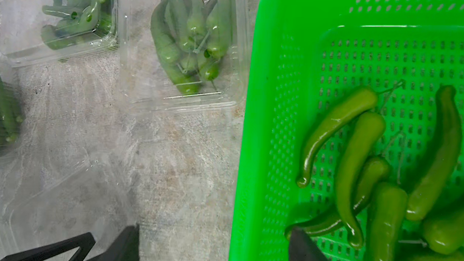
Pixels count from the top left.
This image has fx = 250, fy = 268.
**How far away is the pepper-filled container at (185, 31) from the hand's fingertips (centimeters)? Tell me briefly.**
20.1 centimeters.

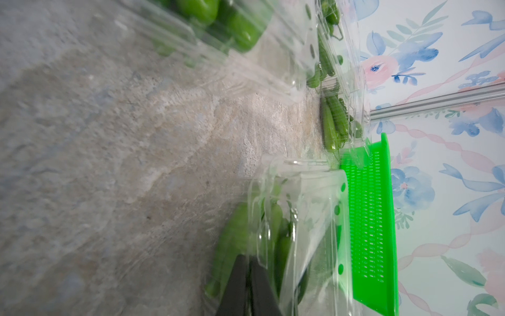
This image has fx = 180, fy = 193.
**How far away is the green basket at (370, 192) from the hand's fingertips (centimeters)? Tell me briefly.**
37.4 centimeters.

